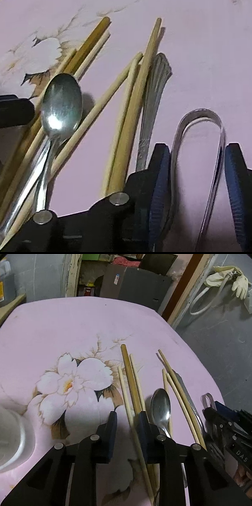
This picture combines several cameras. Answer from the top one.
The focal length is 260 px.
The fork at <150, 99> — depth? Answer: 0.17 m
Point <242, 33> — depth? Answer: 0.18 m
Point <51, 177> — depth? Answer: 0.16 m
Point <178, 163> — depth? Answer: 0.14 m
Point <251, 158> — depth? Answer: 0.12 m
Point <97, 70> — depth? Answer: 0.20 m
